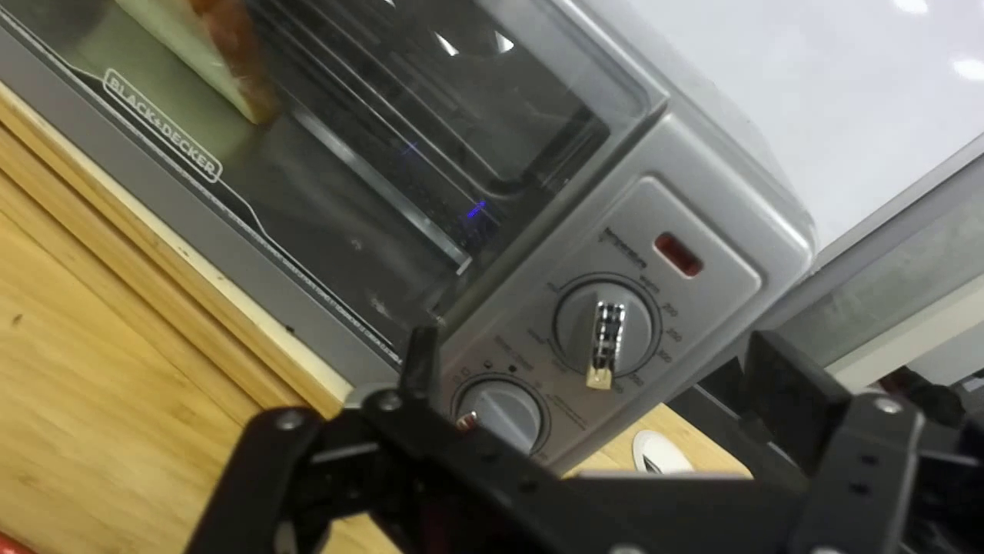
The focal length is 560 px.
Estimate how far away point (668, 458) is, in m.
0.54
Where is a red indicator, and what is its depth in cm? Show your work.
Location: (674, 251)
Opposite edges: (658, 237), (699, 273)
Span in the image = √((699 - 658)² + (273 - 237)²) = 55 px
Real span ≈ 2.0 cm
Distance = focal length × real span / span in the image = 560 × 2.0 / 55 = 20.4 cm
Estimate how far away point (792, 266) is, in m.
0.20
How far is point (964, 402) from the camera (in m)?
2.46
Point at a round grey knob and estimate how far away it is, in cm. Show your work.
Location: (500, 406)
Opposite edges: (466, 391), (539, 429)
Span in the image = √((539 - 466)² + (429 - 391)²) = 82 px
Real span ≈ 3.4 cm
Distance = focal length × real span / span in the image = 560 × 3.4 / 82 = 23.2 cm
